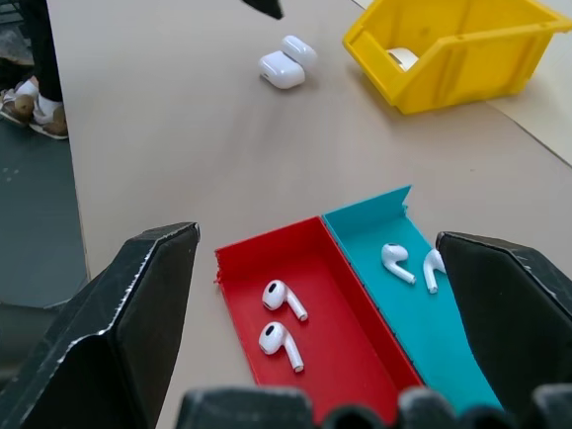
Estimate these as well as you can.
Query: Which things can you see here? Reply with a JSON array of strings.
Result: ["white earbuds", "red tray", "teal tray", "white earbud case", "yellow bin", "table", "black gripper fingers", "shoes"]
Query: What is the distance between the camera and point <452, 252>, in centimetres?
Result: Depth: 9.5cm.
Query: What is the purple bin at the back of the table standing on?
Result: The bin is yellow; it's on the table.
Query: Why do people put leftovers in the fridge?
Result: The cold slows the growth of bacteria, so the food stays safe to eat for longer.
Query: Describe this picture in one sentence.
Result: A gripper is held over a table with white earbuds in a red tray and a teal tray, with a white case and a yellow bin further back.
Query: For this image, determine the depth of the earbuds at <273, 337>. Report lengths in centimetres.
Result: The camera is 22.4cm from the earbuds at <273, 337>.
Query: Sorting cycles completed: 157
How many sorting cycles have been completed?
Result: 157 sorting cycles have been completed.
